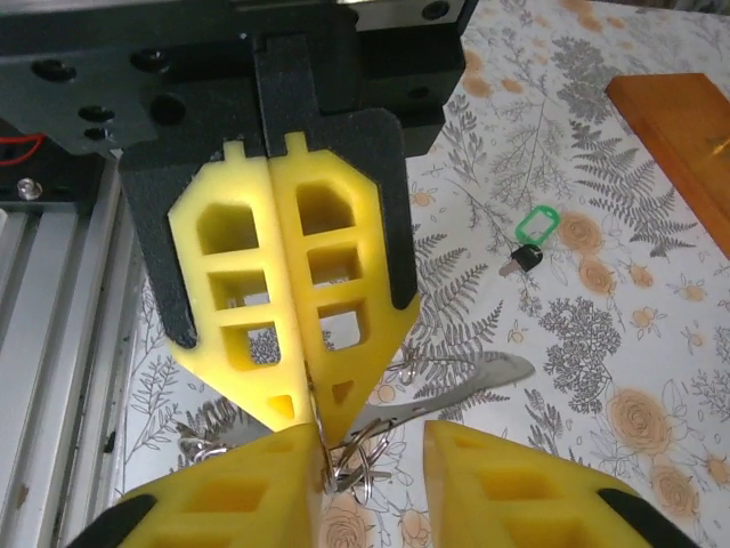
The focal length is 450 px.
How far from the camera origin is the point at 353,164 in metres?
0.087

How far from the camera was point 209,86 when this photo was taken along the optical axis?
0.084m

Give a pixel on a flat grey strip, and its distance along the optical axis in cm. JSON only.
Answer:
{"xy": [469, 384], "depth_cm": 27.7}

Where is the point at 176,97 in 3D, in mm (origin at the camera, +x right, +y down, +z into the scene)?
(-37, -34, 85)

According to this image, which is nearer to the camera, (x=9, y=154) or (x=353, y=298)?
(x=353, y=298)

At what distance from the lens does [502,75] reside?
445mm

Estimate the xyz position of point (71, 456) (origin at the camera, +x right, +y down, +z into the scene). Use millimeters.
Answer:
(-154, 94, 228)

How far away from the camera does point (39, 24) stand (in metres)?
0.075

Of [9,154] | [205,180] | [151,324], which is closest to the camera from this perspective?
[205,180]

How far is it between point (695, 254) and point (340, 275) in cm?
38.0

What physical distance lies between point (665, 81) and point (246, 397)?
1.777ft

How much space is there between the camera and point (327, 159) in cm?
8.5

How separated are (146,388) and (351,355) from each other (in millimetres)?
200

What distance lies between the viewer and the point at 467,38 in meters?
0.469

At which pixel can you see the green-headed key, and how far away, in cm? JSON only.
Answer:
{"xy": [532, 225], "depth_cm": 34.9}

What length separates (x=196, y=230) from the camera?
0.083 metres

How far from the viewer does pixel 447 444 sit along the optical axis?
7.8cm

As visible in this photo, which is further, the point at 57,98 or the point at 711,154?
the point at 711,154

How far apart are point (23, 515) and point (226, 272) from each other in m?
0.218
